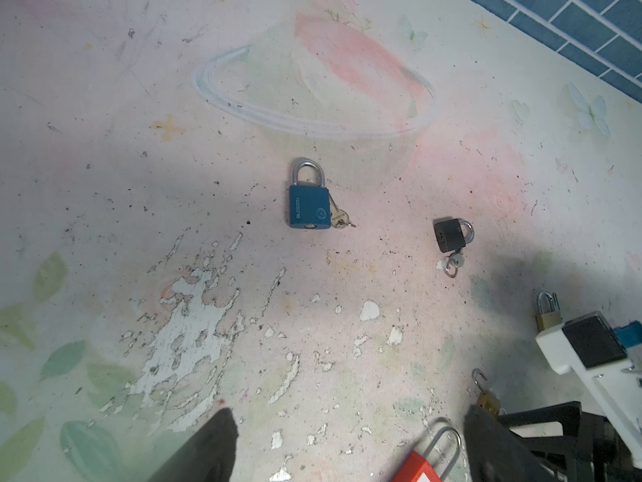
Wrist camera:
Input: If the photo is rotated 180 degrees, on which side of the black padlock located at (450,235) does the blue padlock located at (310,203) appear, left or right?
Output: right
Input: If this picture were rotated 180 degrees, would the brass padlock located at (548,317) end up to the left or right of the blue padlock located at (310,203)?
Output: left
Input: Panning which way, left or right, would be sensible if you want the black padlock located at (450,235) centred in the shot?
Output: right
Input: Nudging the brass padlock located at (548,317) sideways with fingers on its right side in the camera's view: away from the gripper or toward the gripper?
Output: toward the gripper
